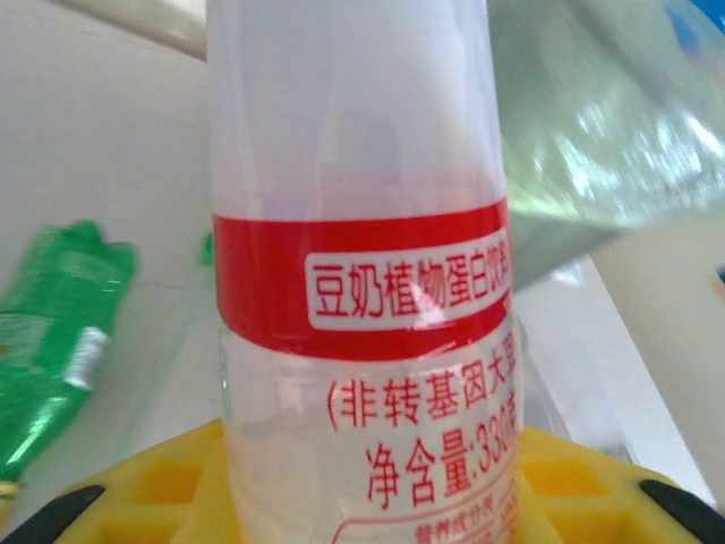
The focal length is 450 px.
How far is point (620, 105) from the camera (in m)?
0.23
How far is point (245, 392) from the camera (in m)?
0.06
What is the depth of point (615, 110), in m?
0.23
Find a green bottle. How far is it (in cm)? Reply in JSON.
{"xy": [69, 286], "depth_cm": 23.8}
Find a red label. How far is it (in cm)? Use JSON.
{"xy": [370, 289], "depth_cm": 5.8}
